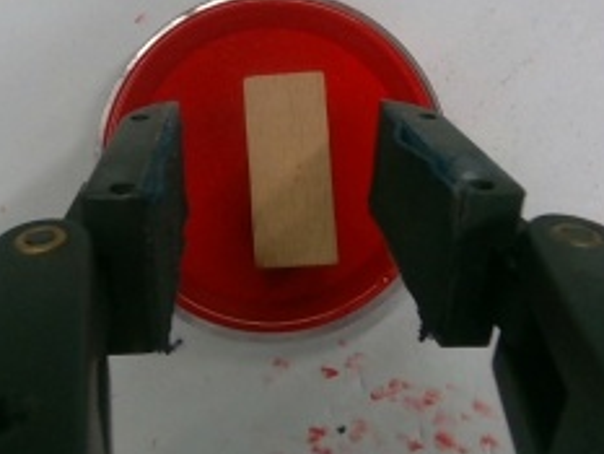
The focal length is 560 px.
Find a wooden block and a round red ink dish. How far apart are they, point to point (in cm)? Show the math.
Wooden block: at (283, 97), depth ≈ 10.3 cm
Round red ink dish: at (255, 35), depth ≈ 13.1 cm
Difference across the image ≈ 2.0 cm
Depth difference = 13.1 − 10.3 = 2.8 cm
Straight-line distance = √(difference across the image² + depth difference²) = √(2.0² + 2.8²) = 3.4 cm
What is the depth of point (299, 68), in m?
0.130
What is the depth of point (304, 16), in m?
0.129
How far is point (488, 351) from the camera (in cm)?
13.5
